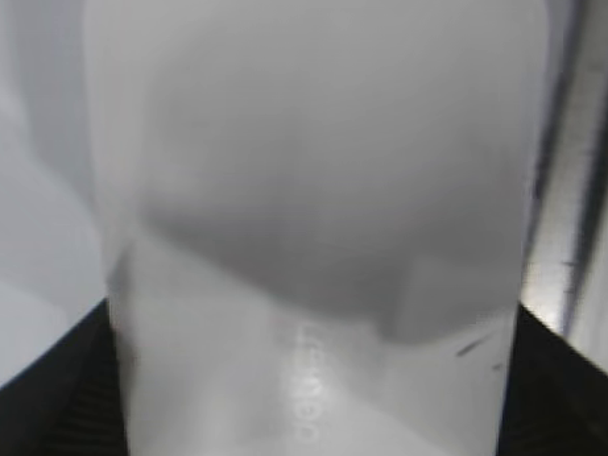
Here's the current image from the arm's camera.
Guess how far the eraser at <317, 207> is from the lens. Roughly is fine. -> Depth: 4in.
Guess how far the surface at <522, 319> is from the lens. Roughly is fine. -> Depth: 4in.
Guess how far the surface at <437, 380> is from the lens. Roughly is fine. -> Depth: 4in.
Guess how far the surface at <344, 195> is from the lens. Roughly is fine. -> Depth: 4in.
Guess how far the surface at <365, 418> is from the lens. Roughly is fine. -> Depth: 4in.
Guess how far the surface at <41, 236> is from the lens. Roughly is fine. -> Depth: 4in.
